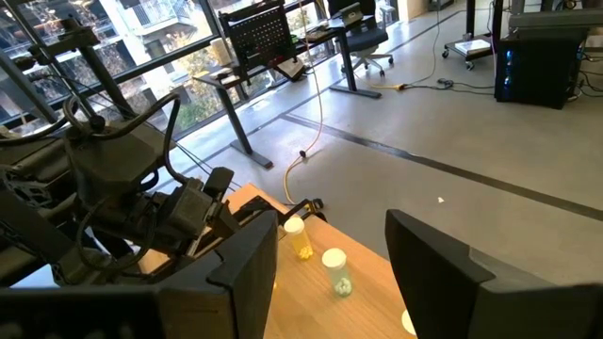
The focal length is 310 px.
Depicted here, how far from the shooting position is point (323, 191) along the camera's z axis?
7.072 feet

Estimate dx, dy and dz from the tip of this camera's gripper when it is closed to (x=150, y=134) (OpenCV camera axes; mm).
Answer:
(-180, -57, 218)

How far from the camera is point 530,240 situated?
143.2 centimetres

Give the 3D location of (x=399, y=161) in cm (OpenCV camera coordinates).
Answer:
(66.4, -5.9, 219.7)

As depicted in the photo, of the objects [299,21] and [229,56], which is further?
[299,21]

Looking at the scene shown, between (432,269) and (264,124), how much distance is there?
3.347 metres

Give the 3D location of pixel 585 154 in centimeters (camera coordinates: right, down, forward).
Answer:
(162.4, -8.6, 176.4)

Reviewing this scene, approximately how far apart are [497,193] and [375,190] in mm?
698

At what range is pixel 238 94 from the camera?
3915 millimetres

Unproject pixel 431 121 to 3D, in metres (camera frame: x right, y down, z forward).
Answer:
(1.018, -0.394, 2.511)

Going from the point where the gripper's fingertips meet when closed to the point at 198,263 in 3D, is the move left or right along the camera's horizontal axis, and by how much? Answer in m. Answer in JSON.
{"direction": "left", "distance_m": 0.035}

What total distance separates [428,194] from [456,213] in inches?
8.59

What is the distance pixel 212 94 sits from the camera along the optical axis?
3748 mm

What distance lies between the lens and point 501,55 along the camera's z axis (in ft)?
7.610

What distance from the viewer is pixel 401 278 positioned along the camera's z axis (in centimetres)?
9.2

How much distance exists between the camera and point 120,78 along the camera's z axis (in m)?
3.196

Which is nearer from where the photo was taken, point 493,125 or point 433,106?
point 493,125

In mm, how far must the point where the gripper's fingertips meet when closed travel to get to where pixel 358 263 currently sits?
321

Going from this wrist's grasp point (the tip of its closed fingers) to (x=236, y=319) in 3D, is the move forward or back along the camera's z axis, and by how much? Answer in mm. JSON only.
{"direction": "back", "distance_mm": 48}

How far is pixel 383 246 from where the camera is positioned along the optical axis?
5.389ft

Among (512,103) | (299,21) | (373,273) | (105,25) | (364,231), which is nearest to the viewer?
(373,273)

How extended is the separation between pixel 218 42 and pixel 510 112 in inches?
95.23

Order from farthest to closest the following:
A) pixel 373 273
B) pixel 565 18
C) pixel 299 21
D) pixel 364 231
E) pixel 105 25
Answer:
pixel 299 21, pixel 105 25, pixel 565 18, pixel 364 231, pixel 373 273

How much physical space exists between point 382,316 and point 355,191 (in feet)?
5.704

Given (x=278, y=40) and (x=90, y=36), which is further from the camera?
(x=278, y=40)

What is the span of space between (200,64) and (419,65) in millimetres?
2560

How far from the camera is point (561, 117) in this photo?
2098mm
